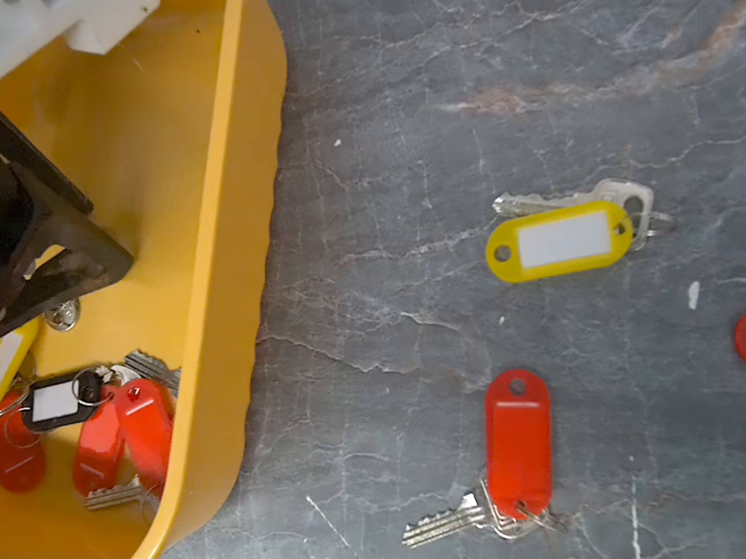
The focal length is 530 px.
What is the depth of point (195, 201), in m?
0.235
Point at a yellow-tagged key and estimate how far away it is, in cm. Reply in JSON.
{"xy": [570, 240], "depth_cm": 18.8}
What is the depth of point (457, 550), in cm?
19.4
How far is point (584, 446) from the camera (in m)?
0.185
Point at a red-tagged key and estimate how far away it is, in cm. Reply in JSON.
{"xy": [518, 399], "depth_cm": 19.0}
